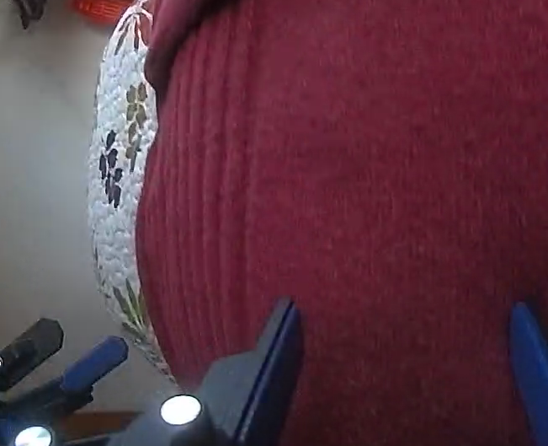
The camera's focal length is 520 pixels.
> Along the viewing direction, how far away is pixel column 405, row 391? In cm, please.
roughly 13.7 cm
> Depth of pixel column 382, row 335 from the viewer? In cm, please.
roughly 14.2 cm
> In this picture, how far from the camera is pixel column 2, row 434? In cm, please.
roughly 30.5 cm
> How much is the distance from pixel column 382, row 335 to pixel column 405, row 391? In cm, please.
roughly 1.7 cm
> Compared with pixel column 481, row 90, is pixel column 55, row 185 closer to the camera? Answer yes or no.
no
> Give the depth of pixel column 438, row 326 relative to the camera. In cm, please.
roughly 12.5 cm
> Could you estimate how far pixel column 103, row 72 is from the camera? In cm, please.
roughly 64.6 cm
